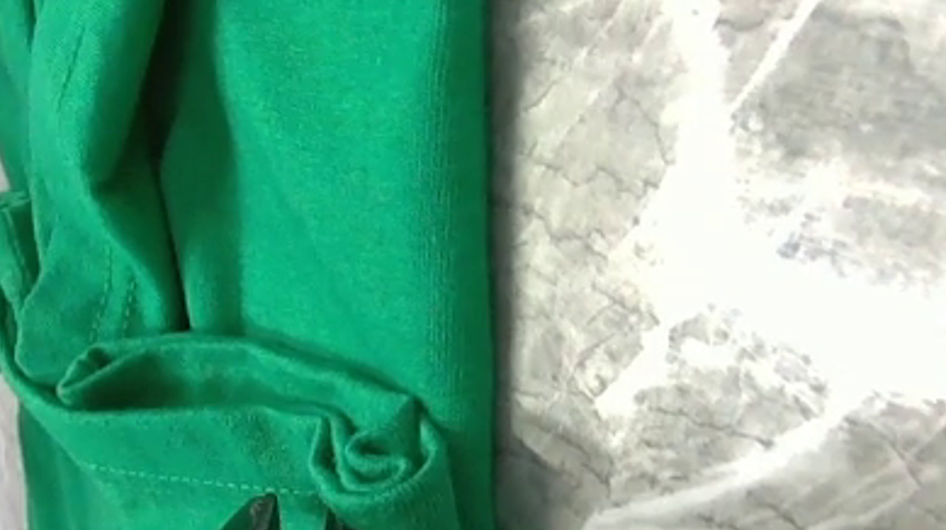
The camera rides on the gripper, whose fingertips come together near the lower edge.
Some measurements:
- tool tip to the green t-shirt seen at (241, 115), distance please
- 6.3 cm.
